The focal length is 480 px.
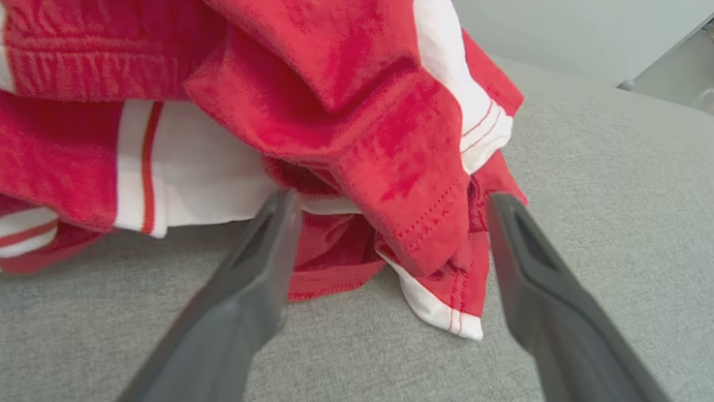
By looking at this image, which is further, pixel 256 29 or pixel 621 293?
pixel 621 293

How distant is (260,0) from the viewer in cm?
11.6

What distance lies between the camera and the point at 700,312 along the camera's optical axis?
351 millimetres

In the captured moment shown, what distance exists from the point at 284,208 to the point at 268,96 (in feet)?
0.142

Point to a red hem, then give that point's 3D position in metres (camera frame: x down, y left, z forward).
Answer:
(424, 226), at (0.008, -0.023, 0.159)

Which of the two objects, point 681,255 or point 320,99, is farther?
point 681,255

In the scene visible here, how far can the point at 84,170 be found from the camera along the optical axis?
5.67 inches

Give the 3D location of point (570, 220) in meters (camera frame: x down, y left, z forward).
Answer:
(0.014, -0.153, 0.335)

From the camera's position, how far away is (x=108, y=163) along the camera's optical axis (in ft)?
0.487

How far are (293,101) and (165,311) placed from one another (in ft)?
0.348

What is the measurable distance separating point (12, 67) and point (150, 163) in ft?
0.156

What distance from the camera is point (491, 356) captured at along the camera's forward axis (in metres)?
0.235

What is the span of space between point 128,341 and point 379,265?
4.14 inches

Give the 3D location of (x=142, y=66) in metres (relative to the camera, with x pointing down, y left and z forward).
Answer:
(-0.037, 0.059, 0.130)

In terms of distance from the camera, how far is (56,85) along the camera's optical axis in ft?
0.406

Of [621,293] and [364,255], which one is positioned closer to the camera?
[364,255]

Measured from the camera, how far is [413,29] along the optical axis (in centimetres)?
13.4

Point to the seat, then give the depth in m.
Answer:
(628,284), 0.323 m

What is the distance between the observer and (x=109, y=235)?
198 millimetres
